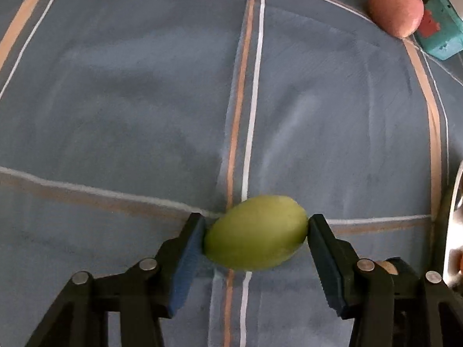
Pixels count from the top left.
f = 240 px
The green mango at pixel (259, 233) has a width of forty-eight millimetres.
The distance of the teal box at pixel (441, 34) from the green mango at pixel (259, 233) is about three hundred fifty millimetres.
